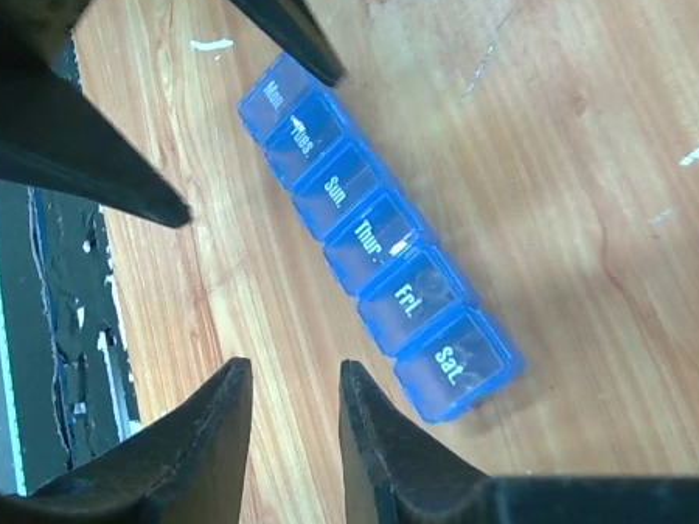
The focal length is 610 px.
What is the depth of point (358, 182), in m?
0.240
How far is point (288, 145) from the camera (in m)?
0.261
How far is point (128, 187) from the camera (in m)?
0.208
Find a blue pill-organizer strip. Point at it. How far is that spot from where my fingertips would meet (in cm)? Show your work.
Where the fingertips would meet: at (293, 377), depth: about 14.9 cm
Blue pill-organizer strip: at (454, 355), depth: about 21.0 cm
Forward = object depth - fingertip depth = 21.0 - 14.9 = 6.1 cm
Right of the fingertips: about 5.3 cm
Down from the fingertips: about 0.0 cm
Distance = sqrt(forward^2 + right^2 + down^2) = sqrt(6.1^2 + 5.3^2 + 0.0^2) = 8.1 cm
